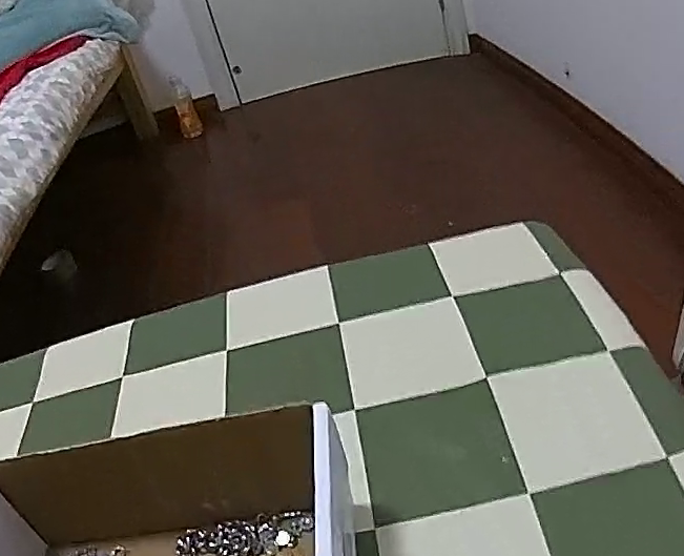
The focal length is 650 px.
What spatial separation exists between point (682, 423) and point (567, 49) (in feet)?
4.947

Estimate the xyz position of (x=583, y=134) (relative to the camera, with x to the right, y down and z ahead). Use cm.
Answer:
(64.2, -41.0, 163.8)

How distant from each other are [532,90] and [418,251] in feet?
5.429

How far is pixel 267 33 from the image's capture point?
220.1 centimetres

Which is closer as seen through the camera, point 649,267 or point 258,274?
point 649,267

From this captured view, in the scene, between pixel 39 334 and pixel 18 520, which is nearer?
pixel 18 520

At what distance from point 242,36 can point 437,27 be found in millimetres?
698

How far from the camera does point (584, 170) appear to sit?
1472 mm

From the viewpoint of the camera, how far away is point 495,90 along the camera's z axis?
6.502ft

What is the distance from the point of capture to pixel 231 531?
29.6 centimetres

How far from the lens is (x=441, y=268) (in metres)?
0.451

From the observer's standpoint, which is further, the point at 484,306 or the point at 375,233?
the point at 375,233

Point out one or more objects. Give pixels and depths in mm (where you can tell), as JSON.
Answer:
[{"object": "cardboard box", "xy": [140, 543], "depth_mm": 303}, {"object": "silver chain", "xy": [229, 543]}, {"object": "checkered table", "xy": [571, 543], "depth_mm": 261}]

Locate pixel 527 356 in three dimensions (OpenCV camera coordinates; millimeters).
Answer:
(108, 43, 363)

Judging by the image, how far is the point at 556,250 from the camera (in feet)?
1.466

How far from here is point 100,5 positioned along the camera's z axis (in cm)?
176.4

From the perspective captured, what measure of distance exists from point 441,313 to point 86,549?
10.07 inches

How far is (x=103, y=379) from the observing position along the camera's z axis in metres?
0.428
